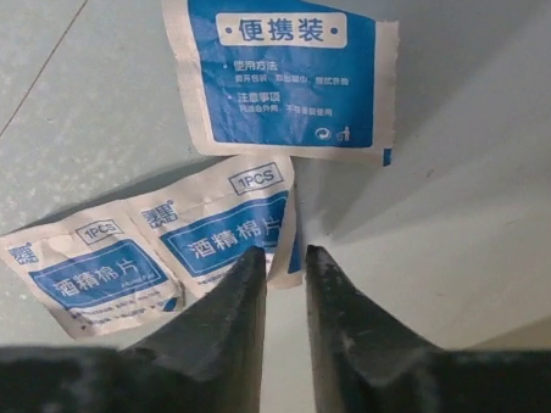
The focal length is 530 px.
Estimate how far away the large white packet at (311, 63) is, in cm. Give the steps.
Actual size: about 4.8 cm
Endpoints: (175, 55), (394, 68)
Size in pixels = sqrt((394 - 175)^2 + (68 - 55)^2) = 219 px
Depth = focal length * actual size / size in pixels = 530 * 4.8 / 219 = 11.6 cm
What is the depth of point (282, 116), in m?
0.121
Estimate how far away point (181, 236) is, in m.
0.150
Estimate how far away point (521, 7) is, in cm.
11.0
